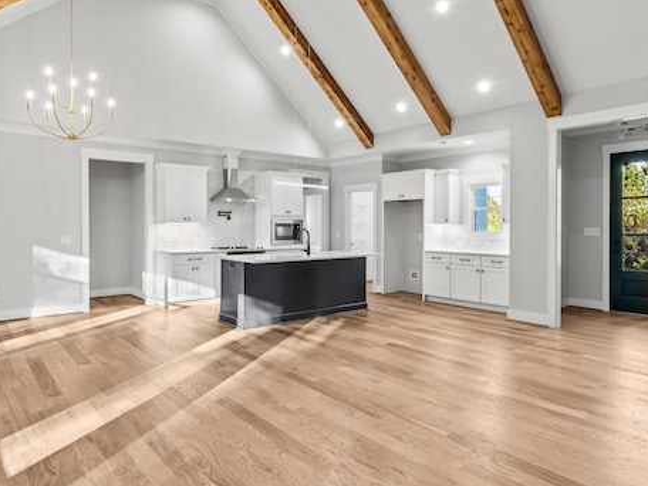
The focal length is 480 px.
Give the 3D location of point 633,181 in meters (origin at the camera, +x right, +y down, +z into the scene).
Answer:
(4.39, -0.89, 7.22)

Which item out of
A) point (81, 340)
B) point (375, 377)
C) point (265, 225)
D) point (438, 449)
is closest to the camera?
point (438, 449)

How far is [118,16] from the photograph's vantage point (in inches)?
256

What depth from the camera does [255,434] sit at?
117 inches

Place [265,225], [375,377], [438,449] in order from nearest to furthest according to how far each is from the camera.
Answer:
[438,449], [375,377], [265,225]

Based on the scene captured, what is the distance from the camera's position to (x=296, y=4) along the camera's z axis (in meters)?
6.88

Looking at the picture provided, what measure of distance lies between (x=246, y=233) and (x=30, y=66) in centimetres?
432

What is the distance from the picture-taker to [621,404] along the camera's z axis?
3662 millimetres

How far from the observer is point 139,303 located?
755 cm

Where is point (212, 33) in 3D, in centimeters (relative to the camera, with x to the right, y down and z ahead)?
(-179, -336, 755)

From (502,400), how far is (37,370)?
385 cm

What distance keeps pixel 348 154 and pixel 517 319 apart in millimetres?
4134

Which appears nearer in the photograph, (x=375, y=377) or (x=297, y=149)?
(x=375, y=377)

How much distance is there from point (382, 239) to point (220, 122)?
3.55 m

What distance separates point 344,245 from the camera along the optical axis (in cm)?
976

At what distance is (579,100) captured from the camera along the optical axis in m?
5.99

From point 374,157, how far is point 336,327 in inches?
160

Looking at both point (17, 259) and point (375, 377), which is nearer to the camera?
point (375, 377)

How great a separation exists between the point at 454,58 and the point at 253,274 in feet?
12.4

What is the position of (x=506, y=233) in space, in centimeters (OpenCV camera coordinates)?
(287, -15, 788)

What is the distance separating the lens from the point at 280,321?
20.2 ft

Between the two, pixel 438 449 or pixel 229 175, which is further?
pixel 229 175

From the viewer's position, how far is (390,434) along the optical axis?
3.04 metres
